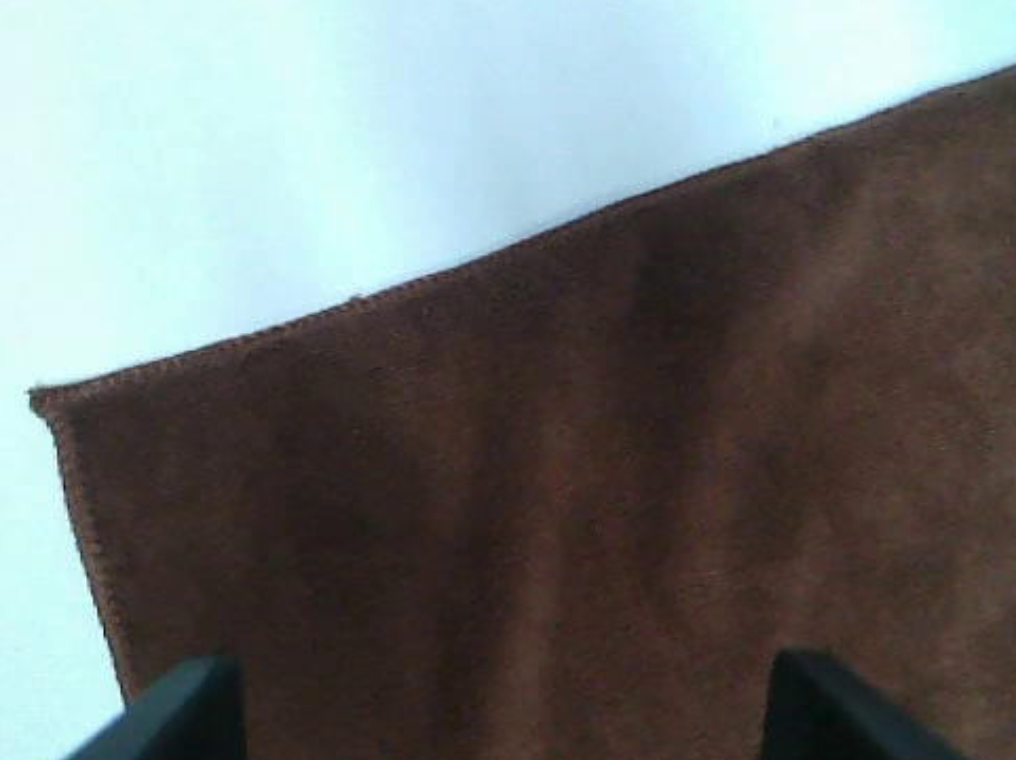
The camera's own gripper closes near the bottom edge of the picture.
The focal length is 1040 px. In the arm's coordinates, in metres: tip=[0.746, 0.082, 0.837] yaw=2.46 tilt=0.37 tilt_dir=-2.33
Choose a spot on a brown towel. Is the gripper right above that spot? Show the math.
Brown towel: pixel (508, 514)
Where the gripper would land: (476, 602)
Offset right in the image ≈ 0.007 m
Offset up in the image ≈ 0.020 m
Image right, in the arm's axes = (cos(yaw), sin(yaw)) = (cos(2.46), sin(2.46)) = (-0.777, 0.630)
Image up, in the arm's axes = (-sin(yaw), cos(yaw)) = (-0.630, -0.777)
Move = offset right × image right + offset up × image up = 0.007 × (-0.777, 0.630) + 0.020 × (-0.630, -0.777) = (-0.018, -0.011) m
Target = tip + move = (0.746, 0.082) + (-0.018, -0.011) = (0.728, 0.071) m
Distance to move = √((-0.018)² + (-0.011)²) = 0.021 m
Lined up (within 0.02 m)? 0.021 ≥ 0.02, so no
